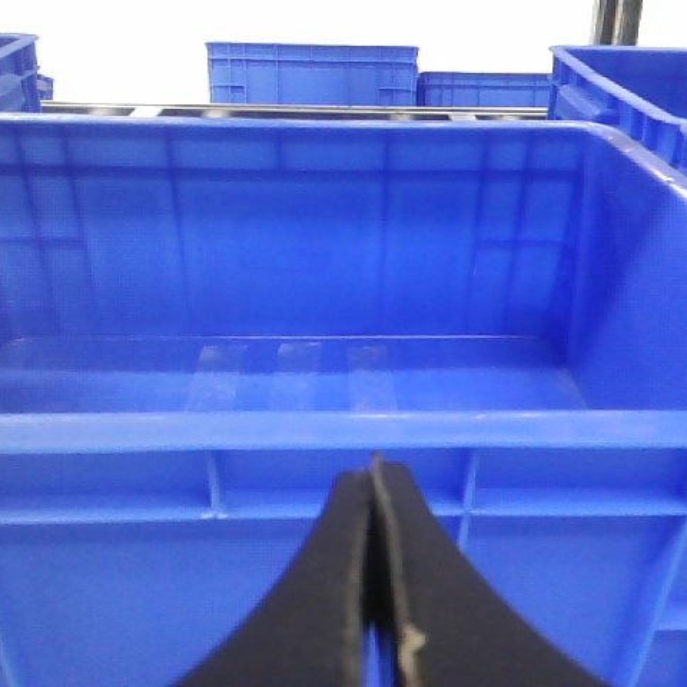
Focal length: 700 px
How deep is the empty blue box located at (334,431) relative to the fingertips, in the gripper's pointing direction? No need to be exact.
5 centimetres
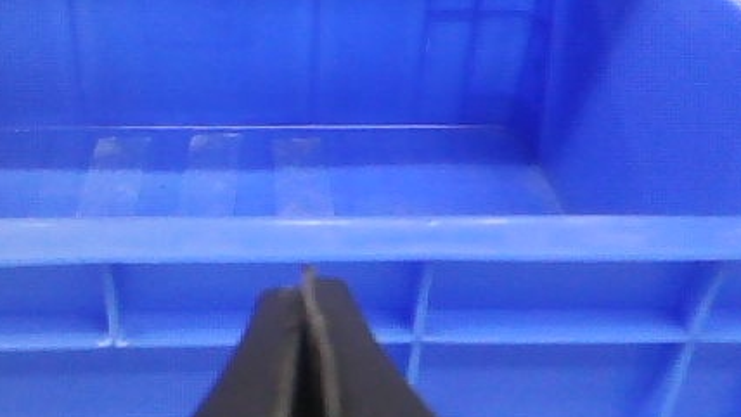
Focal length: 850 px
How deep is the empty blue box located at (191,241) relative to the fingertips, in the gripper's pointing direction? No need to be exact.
5 centimetres
